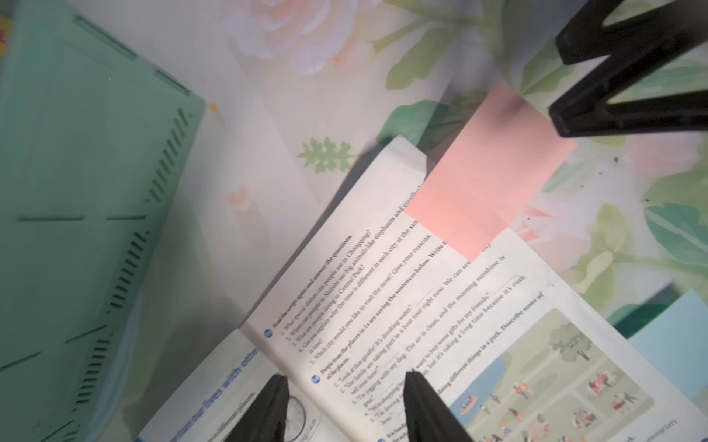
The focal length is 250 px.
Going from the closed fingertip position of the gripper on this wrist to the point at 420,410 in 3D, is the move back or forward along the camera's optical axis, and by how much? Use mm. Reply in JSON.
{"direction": "back", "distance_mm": 23}

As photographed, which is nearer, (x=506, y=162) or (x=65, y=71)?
(x=65, y=71)

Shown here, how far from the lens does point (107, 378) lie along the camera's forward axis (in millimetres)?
187

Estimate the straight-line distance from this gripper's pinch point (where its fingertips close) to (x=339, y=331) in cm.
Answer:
7.5

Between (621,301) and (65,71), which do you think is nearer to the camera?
(65,71)

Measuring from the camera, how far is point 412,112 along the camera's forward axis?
0.508 feet

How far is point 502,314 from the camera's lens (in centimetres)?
15.3

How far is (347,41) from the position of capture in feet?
0.51

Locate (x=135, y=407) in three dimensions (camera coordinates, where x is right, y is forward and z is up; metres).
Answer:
(-0.169, 0.194, -0.134)

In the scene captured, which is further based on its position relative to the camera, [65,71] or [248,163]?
[248,163]

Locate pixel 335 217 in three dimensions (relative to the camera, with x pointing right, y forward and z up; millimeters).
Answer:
(-9, 162, 5)

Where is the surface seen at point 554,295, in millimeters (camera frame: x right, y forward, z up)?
(124, 150, -40)

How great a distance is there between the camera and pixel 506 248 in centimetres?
15.0

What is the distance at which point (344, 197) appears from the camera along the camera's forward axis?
0.536ft

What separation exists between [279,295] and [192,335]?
7.5 centimetres

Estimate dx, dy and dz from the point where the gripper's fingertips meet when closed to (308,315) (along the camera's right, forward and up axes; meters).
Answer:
(-0.028, 0.075, -0.007)

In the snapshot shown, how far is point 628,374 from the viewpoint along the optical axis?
15.1cm

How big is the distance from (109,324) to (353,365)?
167mm

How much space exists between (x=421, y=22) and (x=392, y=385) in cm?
21.7

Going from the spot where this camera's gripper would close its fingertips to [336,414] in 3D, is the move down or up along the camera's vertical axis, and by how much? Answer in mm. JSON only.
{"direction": "down", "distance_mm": 74}

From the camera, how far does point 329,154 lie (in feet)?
0.53

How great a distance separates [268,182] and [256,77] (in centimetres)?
6.5

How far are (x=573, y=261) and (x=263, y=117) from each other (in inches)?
8.43

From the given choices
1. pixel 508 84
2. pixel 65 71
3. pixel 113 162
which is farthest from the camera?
pixel 508 84

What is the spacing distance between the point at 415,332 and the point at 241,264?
126 mm

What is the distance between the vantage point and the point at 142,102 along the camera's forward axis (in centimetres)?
12.6

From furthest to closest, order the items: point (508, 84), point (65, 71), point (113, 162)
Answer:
point (508, 84), point (113, 162), point (65, 71)
